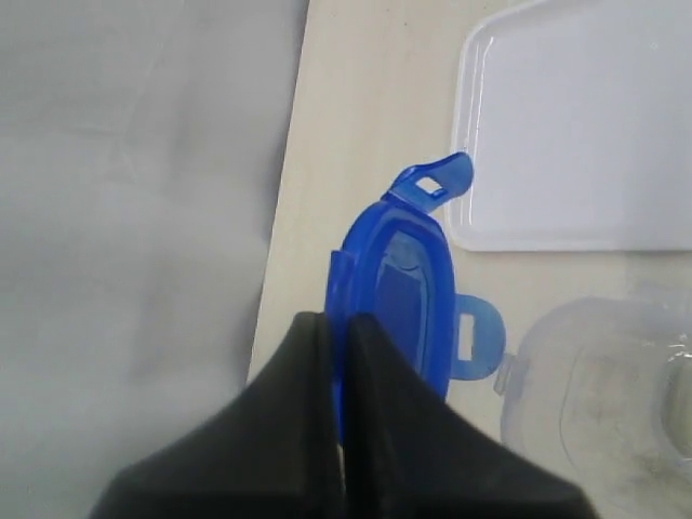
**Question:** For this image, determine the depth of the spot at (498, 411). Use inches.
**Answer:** Depth: 14.3 inches.

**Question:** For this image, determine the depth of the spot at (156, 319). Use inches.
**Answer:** Depth: 20.0 inches.

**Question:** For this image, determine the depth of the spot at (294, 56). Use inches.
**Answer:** Depth: 24.2 inches.

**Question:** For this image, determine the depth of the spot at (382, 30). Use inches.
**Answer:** Depth: 20.4 inches.

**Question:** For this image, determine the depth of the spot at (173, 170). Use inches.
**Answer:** Depth: 20.5 inches.

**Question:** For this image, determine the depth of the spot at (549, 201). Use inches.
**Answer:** Depth: 14.2 inches.

